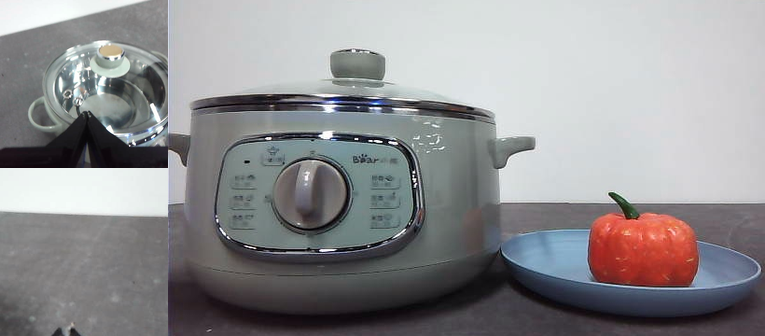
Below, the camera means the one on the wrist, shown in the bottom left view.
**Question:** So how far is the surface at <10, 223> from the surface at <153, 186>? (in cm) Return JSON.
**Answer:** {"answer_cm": 38.8}

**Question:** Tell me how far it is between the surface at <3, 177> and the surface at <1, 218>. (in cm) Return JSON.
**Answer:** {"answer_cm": 11.5}

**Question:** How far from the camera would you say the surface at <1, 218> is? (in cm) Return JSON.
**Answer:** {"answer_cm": 85.2}

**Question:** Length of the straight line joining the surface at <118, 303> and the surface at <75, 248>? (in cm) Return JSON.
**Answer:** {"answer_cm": 21.0}

